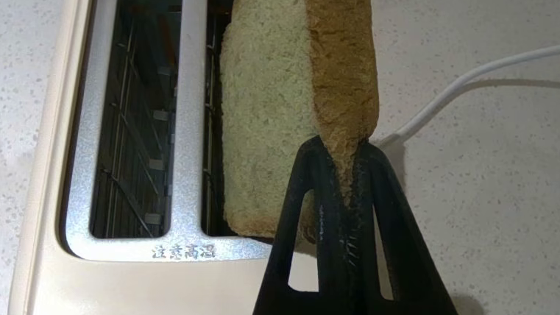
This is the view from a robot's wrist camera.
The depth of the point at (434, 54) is 17.6 inches.
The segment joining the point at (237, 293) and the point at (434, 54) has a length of 13.8 inches.
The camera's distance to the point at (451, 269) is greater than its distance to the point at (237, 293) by 7.4 inches.
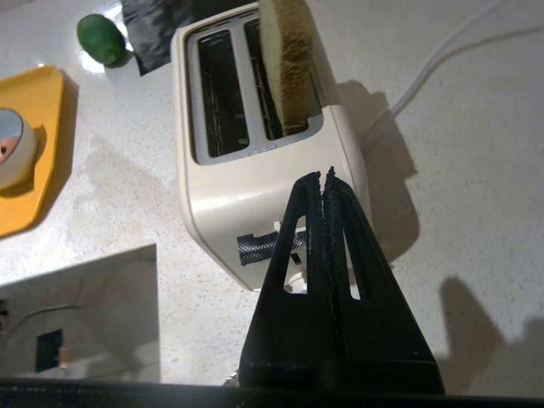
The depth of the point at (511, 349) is 11.9 inches.
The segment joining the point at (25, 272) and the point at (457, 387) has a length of 19.6 inches.
